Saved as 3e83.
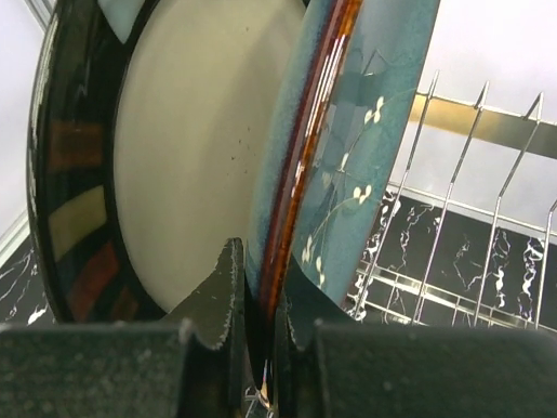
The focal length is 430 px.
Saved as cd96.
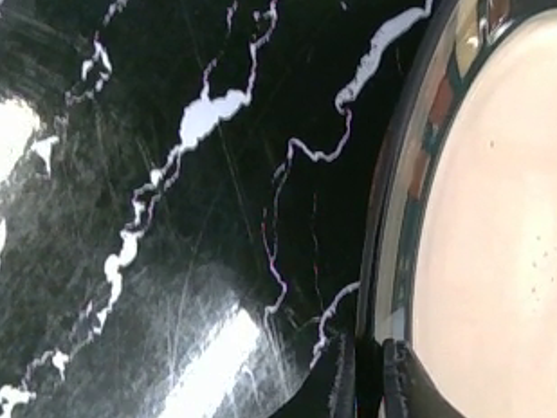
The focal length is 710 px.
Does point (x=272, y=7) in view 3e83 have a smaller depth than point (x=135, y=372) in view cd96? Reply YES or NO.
YES.
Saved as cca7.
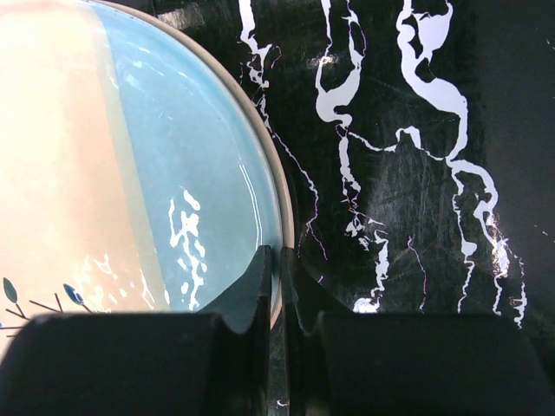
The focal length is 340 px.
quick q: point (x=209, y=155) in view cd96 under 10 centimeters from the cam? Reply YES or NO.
NO.
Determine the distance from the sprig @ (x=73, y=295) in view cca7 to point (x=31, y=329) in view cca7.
Approx. 16.7 centimeters.
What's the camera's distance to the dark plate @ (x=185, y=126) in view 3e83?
Approx. 14.9 centimeters.
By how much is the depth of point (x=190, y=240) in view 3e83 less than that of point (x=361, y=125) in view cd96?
9.2 centimeters.
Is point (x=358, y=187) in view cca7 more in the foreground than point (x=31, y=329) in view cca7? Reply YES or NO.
NO.
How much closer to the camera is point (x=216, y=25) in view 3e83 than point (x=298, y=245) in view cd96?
11.1 centimeters.
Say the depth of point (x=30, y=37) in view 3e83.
Approx. 65.0 centimeters.
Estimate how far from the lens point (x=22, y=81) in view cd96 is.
Approx. 24.0 centimeters.
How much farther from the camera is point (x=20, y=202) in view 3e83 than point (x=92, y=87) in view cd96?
50.1 centimeters.
